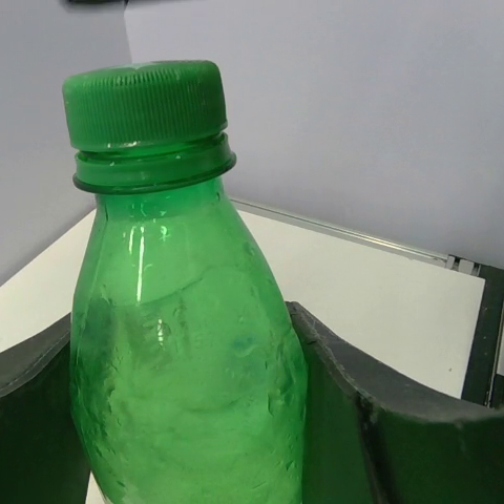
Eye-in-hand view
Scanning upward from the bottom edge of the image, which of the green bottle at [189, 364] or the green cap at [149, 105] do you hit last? The green cap.
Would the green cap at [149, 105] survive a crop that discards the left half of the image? No.
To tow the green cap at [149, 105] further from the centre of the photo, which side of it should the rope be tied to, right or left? Left.
